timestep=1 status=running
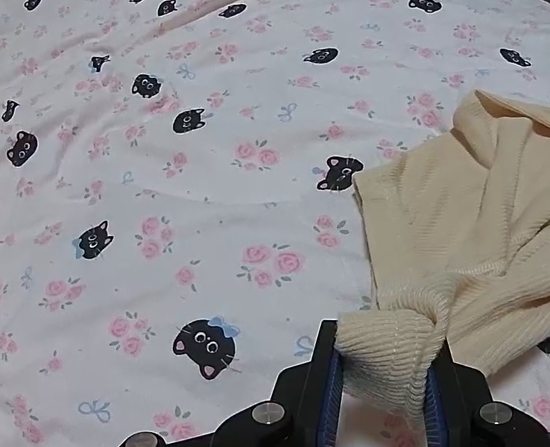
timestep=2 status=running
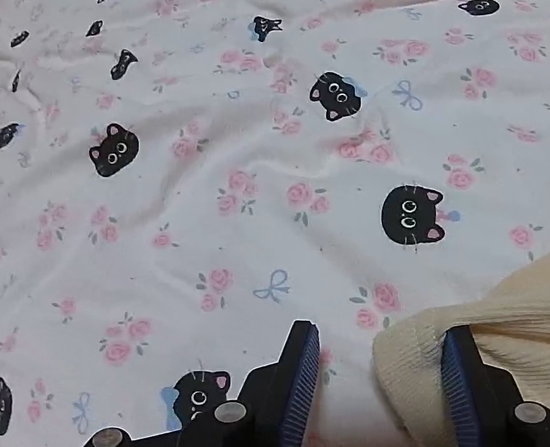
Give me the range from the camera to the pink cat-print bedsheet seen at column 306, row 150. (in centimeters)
21.2 centimetres
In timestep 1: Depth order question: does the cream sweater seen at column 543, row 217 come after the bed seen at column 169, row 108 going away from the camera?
no
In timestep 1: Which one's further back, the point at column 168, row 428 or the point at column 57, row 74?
the point at column 57, row 74
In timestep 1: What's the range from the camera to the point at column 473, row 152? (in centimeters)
23.4 centimetres
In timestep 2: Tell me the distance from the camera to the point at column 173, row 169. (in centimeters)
22.2 centimetres
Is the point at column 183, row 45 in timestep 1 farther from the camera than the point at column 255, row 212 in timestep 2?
yes
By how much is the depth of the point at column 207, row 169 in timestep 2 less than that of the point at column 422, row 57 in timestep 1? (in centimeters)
10.7 centimetres
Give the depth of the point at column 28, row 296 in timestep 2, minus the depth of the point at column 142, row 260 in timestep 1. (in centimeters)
-4.0 centimetres
